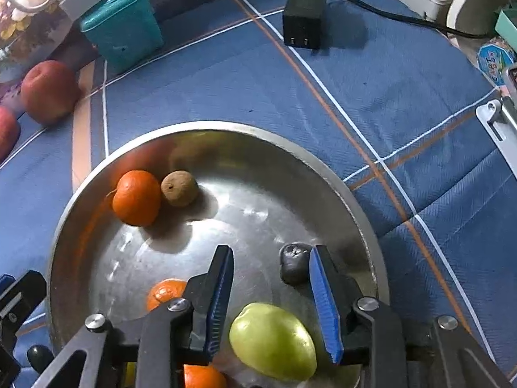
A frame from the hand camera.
Q1. Hooking the small brown round fruit near (179, 188) and towing it leftward across the picture would take it which way, away from the centre or toward the centre?
A1. away from the centre

Q2. Is the sign of range_to(the small brown round fruit near (179, 188)) minus range_to(the green apple near (272, 340)) negative or positive?
A2. positive

Q3. Two claims: the green apple near (272, 340) is to the left of the small brown round fruit near (179, 188), or the green apple near (272, 340) is to the right of the small brown round fruit near (179, 188), from the camera's view. Which direction appears in the true claim: left or right?
A3. right

